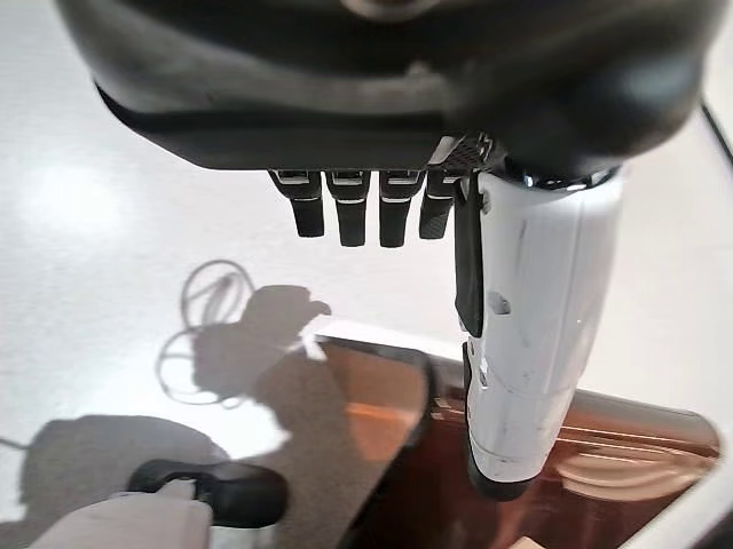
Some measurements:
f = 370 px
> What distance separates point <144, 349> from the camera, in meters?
Maybe 0.458 m.
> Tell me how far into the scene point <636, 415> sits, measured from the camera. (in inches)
Roughly 11.6 in.
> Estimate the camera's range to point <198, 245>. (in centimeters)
Roughly 51.4 cm from the viewpoint.
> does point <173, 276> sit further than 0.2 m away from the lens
yes
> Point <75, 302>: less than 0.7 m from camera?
yes
